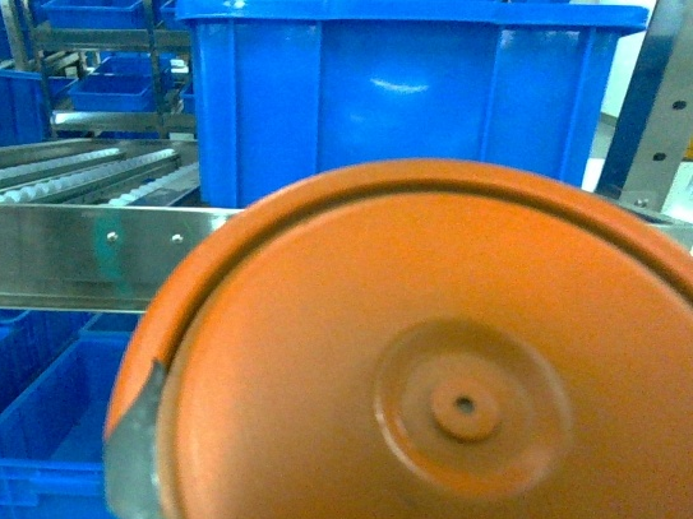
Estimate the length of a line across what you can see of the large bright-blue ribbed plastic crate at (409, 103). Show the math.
Physical size ≈ 31.7 cm
Edges: (197, 103), (600, 103)
Apparent size = 600 - 197 = 403 px
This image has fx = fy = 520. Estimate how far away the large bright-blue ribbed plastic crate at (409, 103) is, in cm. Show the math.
Distance = focal length * physical size / apparent size = 520 * 31.7 / 403 = 40.9 cm
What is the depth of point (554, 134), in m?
0.404
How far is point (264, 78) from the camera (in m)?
0.396
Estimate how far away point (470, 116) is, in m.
0.401
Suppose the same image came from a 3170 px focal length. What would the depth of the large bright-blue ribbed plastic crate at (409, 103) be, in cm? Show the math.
Distance = focal length * physical size / apparent size = 3170 * 31.7 / 403 = 249.4 cm
